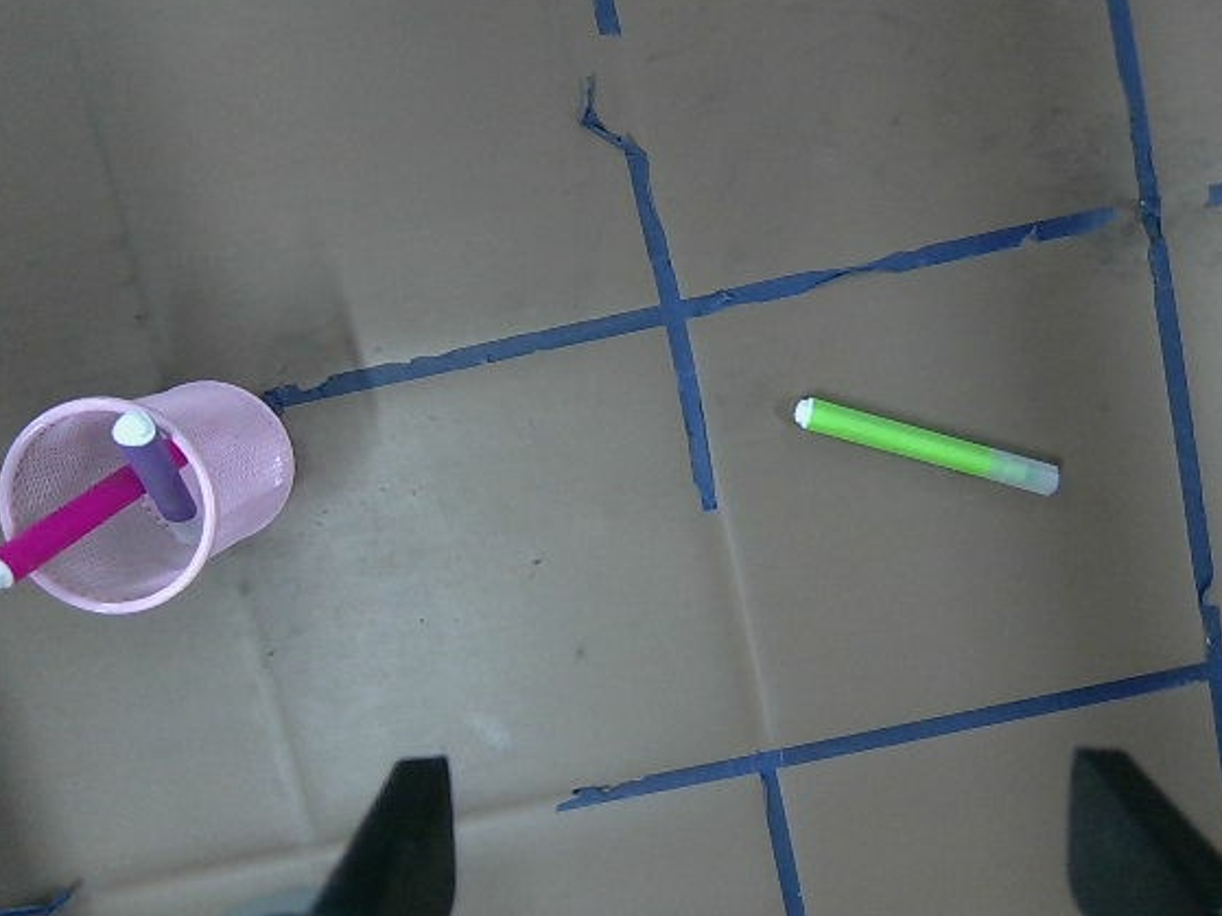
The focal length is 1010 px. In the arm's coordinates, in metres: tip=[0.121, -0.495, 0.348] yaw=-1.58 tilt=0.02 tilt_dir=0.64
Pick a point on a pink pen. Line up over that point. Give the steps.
Pink pen: at (119, 490)
Going straight down, the gripper lands at: (716, 471)
Gap right in the image ≈ -0.258 m
Gap up in the image ≈ 0.008 m
Image right, in the arm's axes = (cos(yaw), sin(yaw)) = (cos(-1.58), sin(-1.58)) = (-0.009, -1.000)
Image up, in the arm's axes = (-sin(yaw), cos(yaw)) = (1.000, -0.009)
Move = gap right · image right + gap up · image up = -0.258 · (-0.009, -1.000) + 0.008 · (1.000, -0.009) = (0.010, 0.258) m
Target = tip + move = (0.121, -0.495) + (0.010, 0.258) = (0.131, -0.237) m
Length of the move = √(0.010² + 0.258²) = 0.258 m
Lined up before moving (within 0.02 m)? 0.258 ≥ 0.02, so no
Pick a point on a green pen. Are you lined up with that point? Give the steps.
Green pen: at (823, 418)
Going straight down, the gripper lands at: (716, 471)
Gap right in the image ≈ 0.053 m
Gap up in the image ≈ 0.027 m
Image right, in the arm's axes = (cos(yaw), sin(yaw)) = (cos(-1.58), sin(-1.58)) = (-0.009, -1.000)
Image up, in the arm's axes = (-sin(yaw), cos(yaw)) = (1.000, -0.009)
Move = gap right · image right + gap up · image up = 0.053 · (-0.009, -1.000) + 0.027 · (1.000, -0.009) = (0.027, -0.053) m
Target = tip + move = (0.121, -0.495) + (0.027, -0.053) = (0.148, -0.548) m
Length of the move = √(0.027² + (-0.053)²) = 0.059 m
Lined up (within 0.02 m)? 0.059 ≥ 0.02, so no
